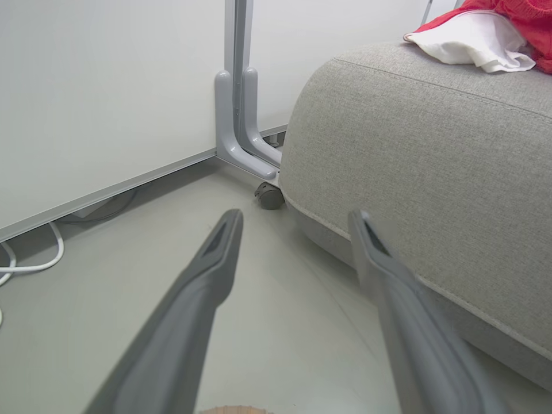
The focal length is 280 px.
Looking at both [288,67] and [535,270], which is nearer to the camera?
[535,270]

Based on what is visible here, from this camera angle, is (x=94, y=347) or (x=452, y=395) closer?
(x=452, y=395)

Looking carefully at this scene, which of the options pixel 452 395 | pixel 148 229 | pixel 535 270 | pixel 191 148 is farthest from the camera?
pixel 191 148

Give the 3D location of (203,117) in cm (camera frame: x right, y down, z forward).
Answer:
(-14.5, -18.4, 58.1)

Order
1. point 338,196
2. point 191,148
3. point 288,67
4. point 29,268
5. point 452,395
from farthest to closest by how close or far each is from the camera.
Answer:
point 288,67 > point 191,148 > point 29,268 > point 338,196 > point 452,395

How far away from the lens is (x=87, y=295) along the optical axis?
42.6cm

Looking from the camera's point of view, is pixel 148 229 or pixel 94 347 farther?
pixel 148 229

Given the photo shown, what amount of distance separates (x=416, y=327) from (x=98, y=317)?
45.7 cm

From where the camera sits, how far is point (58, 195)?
1.442 feet

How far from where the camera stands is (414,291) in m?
0.065

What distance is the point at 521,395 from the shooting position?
1.106 ft

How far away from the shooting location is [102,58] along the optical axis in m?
0.393

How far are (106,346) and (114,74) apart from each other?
37.1cm

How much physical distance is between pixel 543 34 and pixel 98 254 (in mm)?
667

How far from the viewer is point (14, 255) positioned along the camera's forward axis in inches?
18.13

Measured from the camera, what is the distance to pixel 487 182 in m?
0.247

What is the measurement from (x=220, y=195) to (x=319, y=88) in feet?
1.173

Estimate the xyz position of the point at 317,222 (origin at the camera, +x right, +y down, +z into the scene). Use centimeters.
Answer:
(6.4, 2.4, 42.7)

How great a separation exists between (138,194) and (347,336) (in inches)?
19.43

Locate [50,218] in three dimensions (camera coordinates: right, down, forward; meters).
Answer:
(-0.339, 0.018, 0.447)

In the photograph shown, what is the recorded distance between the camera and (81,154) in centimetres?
43.7

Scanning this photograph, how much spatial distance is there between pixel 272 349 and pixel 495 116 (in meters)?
0.379

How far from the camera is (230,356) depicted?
376 millimetres
